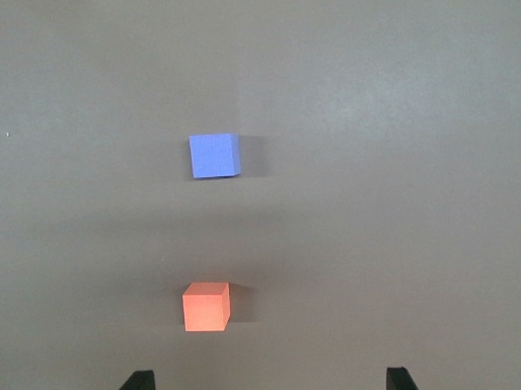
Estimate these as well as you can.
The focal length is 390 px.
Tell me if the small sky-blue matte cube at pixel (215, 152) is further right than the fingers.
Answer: no
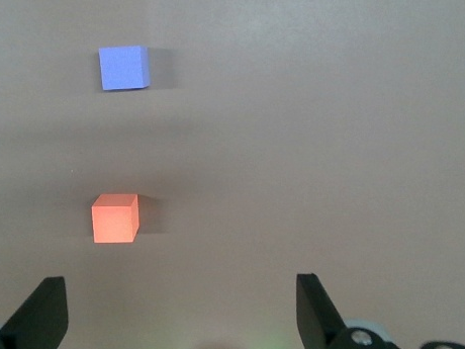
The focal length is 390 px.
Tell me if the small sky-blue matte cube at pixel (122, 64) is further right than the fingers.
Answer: no
